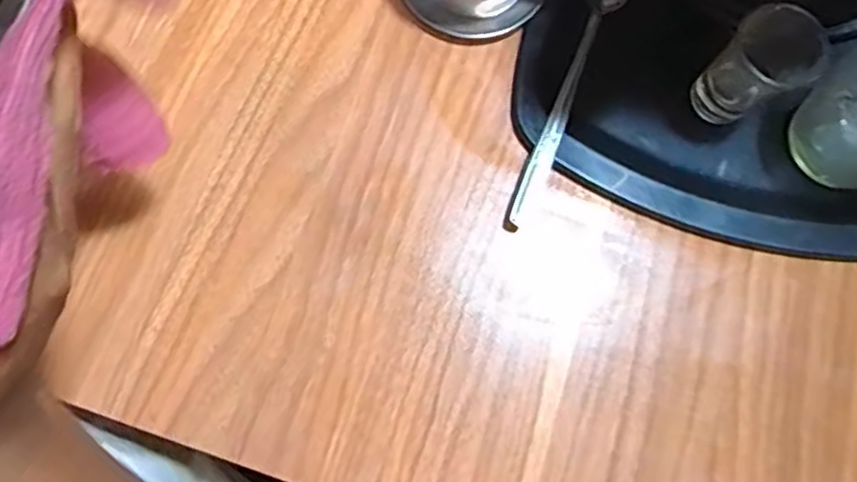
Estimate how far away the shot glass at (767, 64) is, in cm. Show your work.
Endpoints: (689, 94), (824, 28)
Real size ≈ 8.3 cm
Size in pixels = sqrt((824 - 689)^2 + (94 - 28)^2) = 150 px
Focal length ≈ 690 px
Distance from the camera = focal length * real size / size in pixels = 690 * 8.3 / 150 = 38.2 cm
